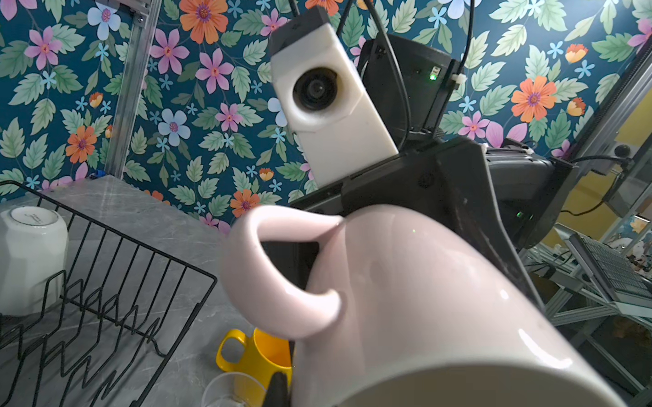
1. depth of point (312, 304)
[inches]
3.0
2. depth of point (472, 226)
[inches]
4.9
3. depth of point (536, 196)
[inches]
16.2
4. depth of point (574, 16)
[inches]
25.9
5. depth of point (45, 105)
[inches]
21.8
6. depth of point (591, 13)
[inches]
25.9
